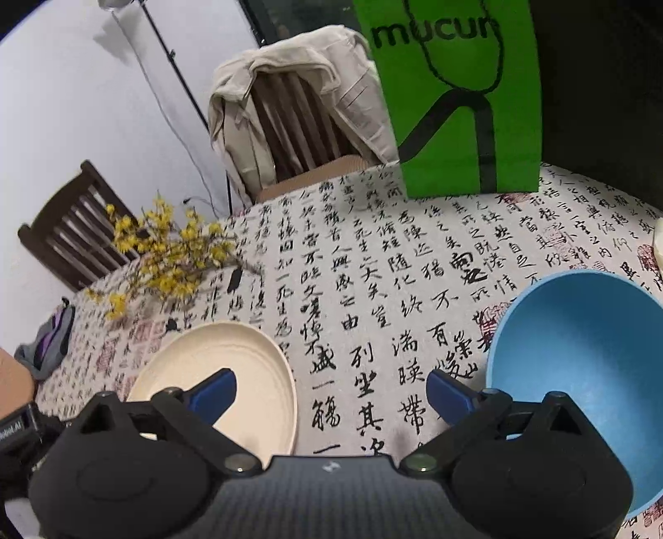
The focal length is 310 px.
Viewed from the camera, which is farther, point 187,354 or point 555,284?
point 187,354

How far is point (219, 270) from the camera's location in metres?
0.40

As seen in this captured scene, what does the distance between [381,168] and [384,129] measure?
575 millimetres

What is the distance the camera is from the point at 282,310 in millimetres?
313

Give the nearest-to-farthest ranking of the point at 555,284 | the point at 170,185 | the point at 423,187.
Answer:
the point at 555,284 → the point at 423,187 → the point at 170,185

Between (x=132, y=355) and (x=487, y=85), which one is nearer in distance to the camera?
(x=487, y=85)

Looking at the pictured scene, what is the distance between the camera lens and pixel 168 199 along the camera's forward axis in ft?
4.22

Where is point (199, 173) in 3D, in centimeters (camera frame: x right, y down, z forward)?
(-76.4, -71.9, 154.5)

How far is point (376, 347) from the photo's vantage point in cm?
25.3

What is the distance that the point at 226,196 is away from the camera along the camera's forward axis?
1615 mm

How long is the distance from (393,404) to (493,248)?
0.18m

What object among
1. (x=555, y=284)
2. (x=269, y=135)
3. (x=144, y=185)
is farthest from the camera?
(x=144, y=185)

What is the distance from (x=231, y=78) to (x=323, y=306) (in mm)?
888

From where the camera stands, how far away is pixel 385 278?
0.30 meters

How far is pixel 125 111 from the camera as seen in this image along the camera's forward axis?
0.98 metres

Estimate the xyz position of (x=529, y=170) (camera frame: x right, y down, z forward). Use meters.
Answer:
(0.233, -0.153, 0.287)

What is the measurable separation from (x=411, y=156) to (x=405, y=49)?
0.422 ft

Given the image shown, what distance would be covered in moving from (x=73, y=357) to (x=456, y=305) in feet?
2.00

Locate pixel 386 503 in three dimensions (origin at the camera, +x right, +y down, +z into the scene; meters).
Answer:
(0.009, 0.035, 0.044)

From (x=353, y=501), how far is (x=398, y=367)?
19.7cm

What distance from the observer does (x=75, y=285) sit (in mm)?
679

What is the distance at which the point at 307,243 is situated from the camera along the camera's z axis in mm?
371
